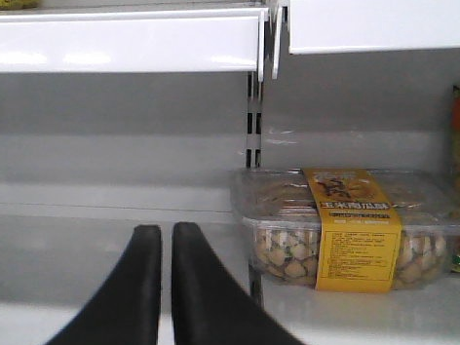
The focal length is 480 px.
### How wide is the yellow label at pixel (x=348, y=228) from the gripper's point of view? Answer in centimeters. Number only.
7.3

